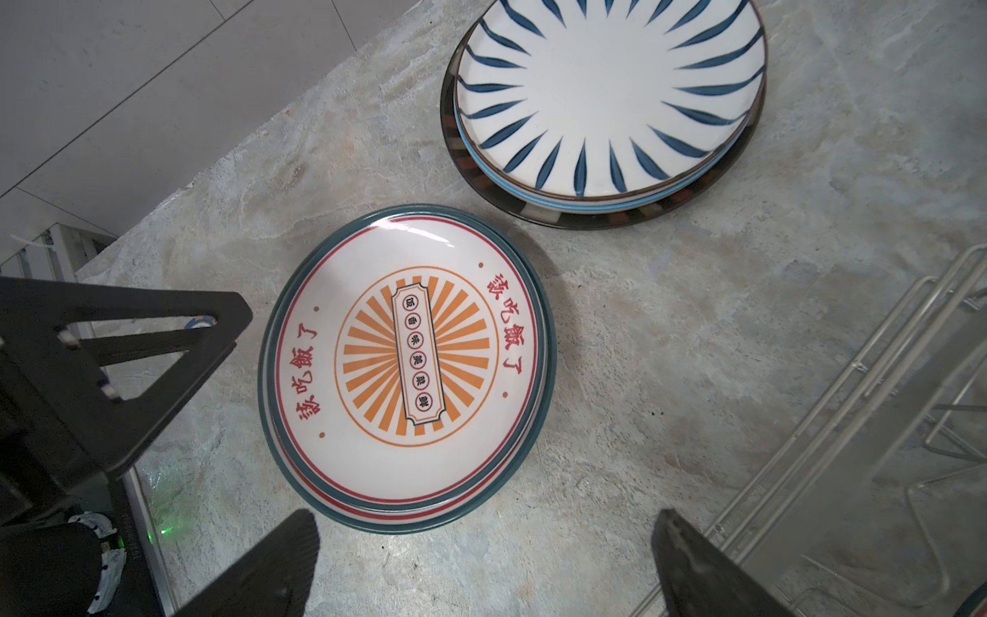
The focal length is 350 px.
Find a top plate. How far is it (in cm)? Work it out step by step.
Pixel: (608, 93)
Edges: (456, 102), (753, 102)
Apparent size = 753 - 456 = 297 px
True size ≈ 19.4 cm
Distance = focal length · true size / apparent size = 350 · 19.4 / 297 = 22.9 cm
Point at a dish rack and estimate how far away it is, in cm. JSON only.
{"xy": [772, 521], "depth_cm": 19.0}
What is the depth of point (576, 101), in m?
0.251
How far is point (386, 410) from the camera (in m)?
0.236
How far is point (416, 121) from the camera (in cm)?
31.1
